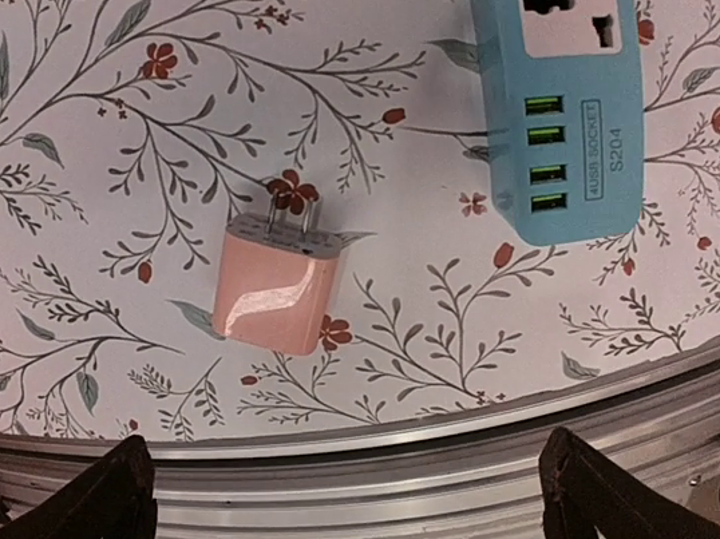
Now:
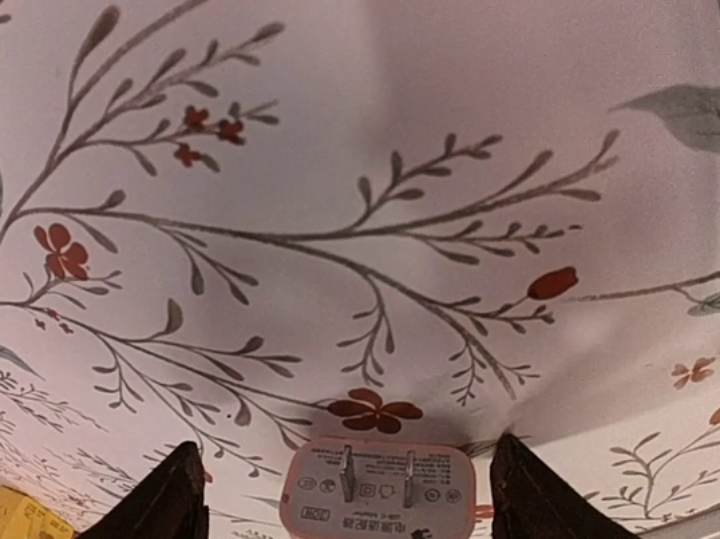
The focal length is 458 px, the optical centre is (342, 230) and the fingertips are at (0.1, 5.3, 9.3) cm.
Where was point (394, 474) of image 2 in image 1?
[295, 230]
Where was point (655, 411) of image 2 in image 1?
[453, 233]
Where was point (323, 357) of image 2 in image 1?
[277, 142]
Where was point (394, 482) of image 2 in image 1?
[294, 233]
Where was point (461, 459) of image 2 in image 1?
[334, 238]
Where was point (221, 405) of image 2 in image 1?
[200, 182]
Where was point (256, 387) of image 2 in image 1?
[231, 164]
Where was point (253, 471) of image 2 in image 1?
[190, 260]
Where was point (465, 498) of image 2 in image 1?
[334, 248]
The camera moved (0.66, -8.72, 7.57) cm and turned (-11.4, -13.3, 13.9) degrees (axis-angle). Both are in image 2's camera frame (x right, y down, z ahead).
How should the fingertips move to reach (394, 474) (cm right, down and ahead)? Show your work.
In image 1: (295, 230)
Lens distortion: too large to triangulate
Depth ≈ 9.1 cm
Right of the camera ≈ 1.2 cm
Down from the camera ≈ 5.4 cm
From the fingertips = (right, down, depth) - fingertips = (1.2, 5.4, 9.1) - (0.1, 5.3, 9.3) = (1.1, 0.1, -0.2) cm
Between the fingers? yes
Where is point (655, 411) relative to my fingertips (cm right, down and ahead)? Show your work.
In image 1: (453, 233)
Lens distortion: too large to triangulate
Depth ≈ 8.0 cm
Right of the camera ≈ 7.0 cm
Down from the camera ≈ 4.0 cm
From the fingertips = (right, down, depth) - fingertips = (7.0, 4.0, 8.0) - (0.1, 5.3, 9.3) = (6.9, -1.3, -1.3) cm
Between the fingers? no
